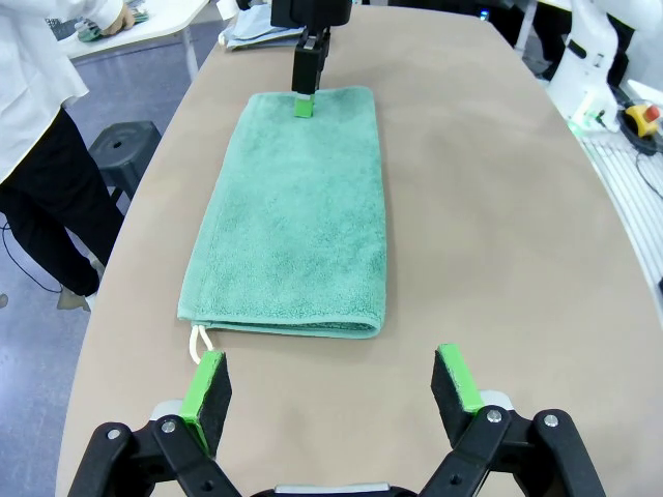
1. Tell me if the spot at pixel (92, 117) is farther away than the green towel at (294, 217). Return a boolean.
True
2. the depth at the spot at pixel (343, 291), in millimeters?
Around 312 mm.
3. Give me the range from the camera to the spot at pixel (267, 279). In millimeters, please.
Around 328 mm.
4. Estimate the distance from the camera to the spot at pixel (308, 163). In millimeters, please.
Around 412 mm.
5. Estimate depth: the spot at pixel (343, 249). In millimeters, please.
Around 344 mm.
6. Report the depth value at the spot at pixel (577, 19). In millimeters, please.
Around 545 mm.
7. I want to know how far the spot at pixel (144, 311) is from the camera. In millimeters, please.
Around 310 mm.
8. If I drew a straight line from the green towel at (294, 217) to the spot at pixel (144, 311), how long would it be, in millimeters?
Around 170 mm.
